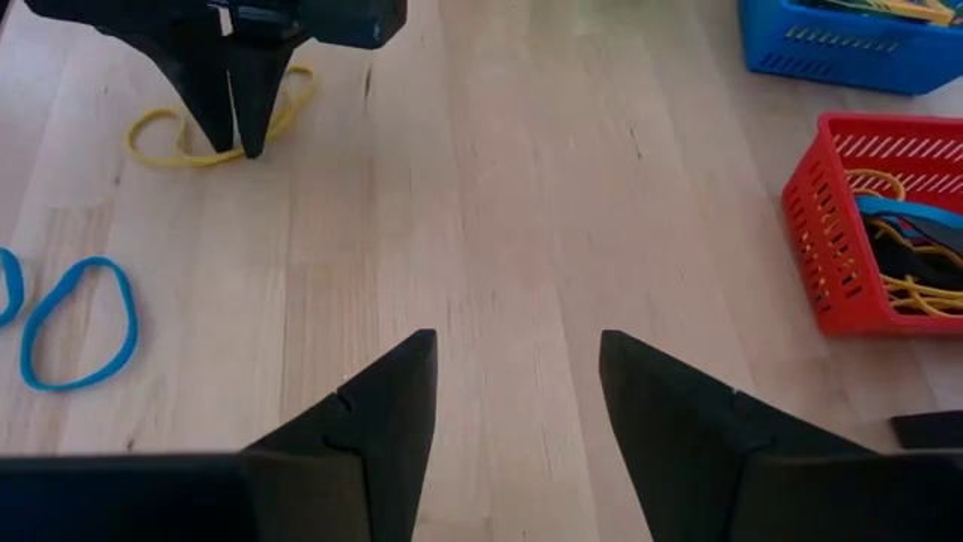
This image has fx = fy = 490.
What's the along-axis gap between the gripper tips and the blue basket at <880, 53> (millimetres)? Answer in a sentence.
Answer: For the fingertips to be even with the blue basket at <880, 53>, the arm must advance 237 mm.
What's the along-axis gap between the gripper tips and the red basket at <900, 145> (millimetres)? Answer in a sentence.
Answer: For the fingertips to be even with the red basket at <900, 145>, the arm must advance 174 mm.
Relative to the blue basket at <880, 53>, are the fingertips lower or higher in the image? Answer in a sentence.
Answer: The fingertips are lower in the image.
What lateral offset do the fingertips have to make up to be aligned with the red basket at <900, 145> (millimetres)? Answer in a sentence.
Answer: The lateral move that lines the hand up with the red basket at <900, 145> is 218 mm right.
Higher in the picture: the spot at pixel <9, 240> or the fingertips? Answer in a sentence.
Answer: The spot at pixel <9, 240> is higher in the picture.
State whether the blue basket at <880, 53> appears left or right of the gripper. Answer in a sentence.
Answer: Aligning the TCP with the blue basket at <880, 53> requires a shift to the right.
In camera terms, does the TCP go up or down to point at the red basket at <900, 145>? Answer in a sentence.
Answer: For the fingers to point right at the red basket at <900, 145>, the wrist-cam view says move up.
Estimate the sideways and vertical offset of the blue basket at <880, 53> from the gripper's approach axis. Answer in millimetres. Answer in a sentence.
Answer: The in-plane displacement from the gripper axis to the blue basket at <880, 53> amounts to 241 mm right and 74 mm up.
